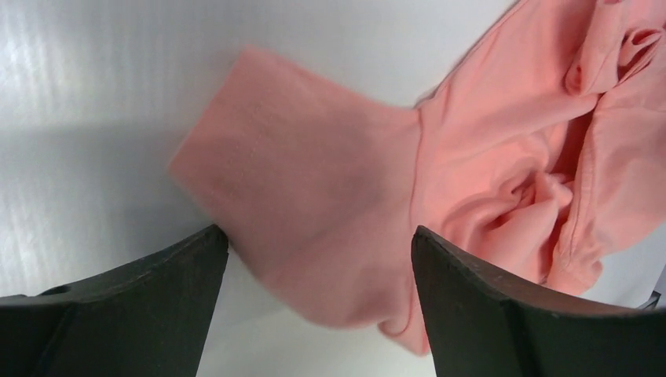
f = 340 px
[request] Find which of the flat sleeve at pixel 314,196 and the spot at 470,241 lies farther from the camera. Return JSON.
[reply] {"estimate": "spot at 470,241"}
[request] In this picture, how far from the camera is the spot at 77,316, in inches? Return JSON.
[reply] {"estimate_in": 2.4}
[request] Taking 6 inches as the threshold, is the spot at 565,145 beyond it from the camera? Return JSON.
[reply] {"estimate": true}
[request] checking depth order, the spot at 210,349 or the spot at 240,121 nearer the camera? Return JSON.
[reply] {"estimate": "spot at 240,121"}
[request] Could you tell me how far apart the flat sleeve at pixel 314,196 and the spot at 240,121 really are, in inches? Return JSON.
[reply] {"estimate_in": 1.8}
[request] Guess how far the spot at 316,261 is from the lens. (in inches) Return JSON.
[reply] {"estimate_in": 6.4}
